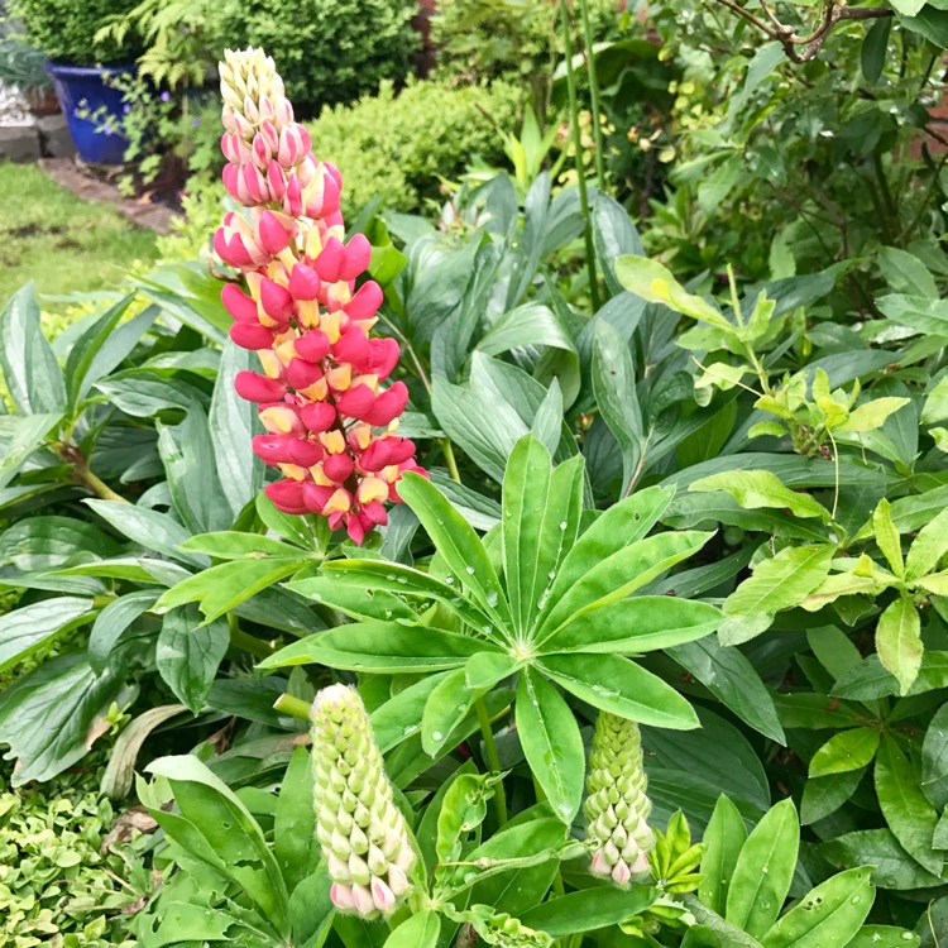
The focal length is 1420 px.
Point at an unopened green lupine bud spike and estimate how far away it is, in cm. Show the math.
Position in the image: (357, 809)
Endpoints: (331, 685), (377, 915)
Apparent size = √((377 − 331)² + (915 − 685)²) = 235 px
Real size ≈ 9.1 cm
Distance from the camera = focal length × real size / apparent size = 1420 × 9.1 / 235 = 55.0 cm
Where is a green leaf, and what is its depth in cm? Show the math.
Position in the image: (382, 650)
Endpoints: (258, 665), (488, 647)
Apparent size = √((488 − 258)² + (665 − 647)²) = 231 px
Real size ≈ 9.9 cm
Distance from the camera = focal length × real size / apparent size = 1420 × 9.9 / 231 = 60.9 cm
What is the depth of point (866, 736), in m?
0.69
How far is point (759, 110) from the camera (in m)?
0.87
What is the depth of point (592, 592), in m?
0.61
